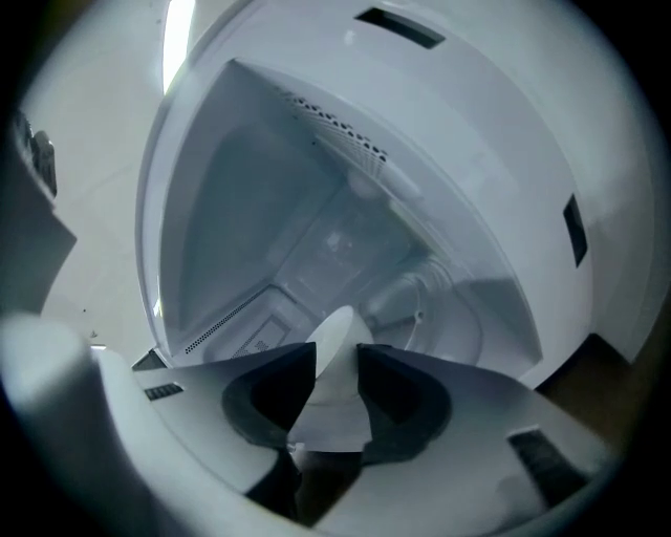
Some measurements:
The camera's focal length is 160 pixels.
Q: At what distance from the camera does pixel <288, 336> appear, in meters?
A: 0.32 meters
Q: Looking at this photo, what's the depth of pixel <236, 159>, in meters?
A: 0.06 meters
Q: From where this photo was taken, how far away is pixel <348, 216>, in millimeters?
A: 290 millimeters
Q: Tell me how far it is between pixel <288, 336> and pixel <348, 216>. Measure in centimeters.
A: 28 centimeters
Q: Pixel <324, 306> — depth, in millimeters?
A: 375 millimeters
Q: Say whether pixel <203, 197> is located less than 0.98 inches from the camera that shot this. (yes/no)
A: no
